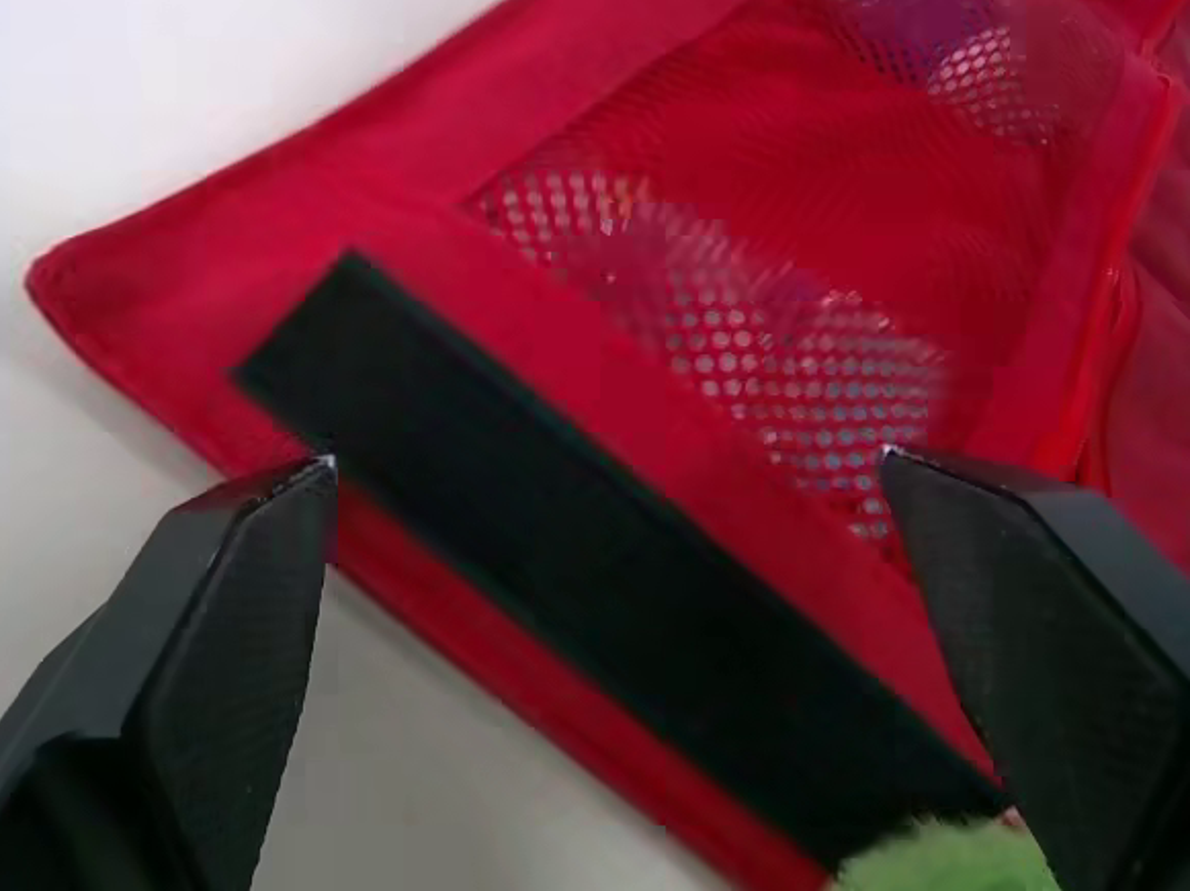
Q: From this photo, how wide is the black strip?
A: 2.3 cm
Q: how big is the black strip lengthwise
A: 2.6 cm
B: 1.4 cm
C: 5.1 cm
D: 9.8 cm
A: D
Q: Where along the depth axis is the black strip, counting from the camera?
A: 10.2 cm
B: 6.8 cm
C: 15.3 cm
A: A
